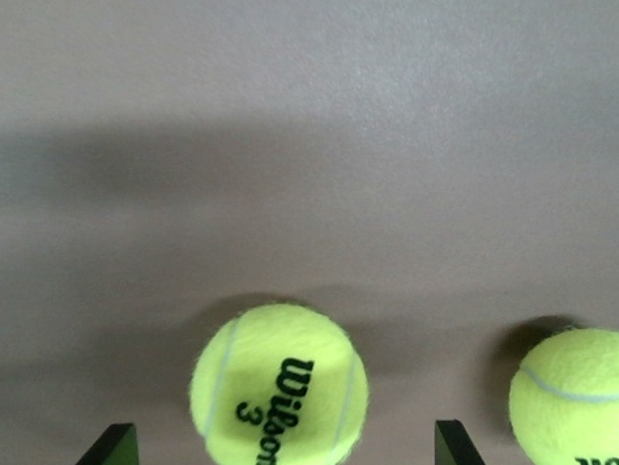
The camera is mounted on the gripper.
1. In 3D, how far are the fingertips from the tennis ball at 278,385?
0.016 m
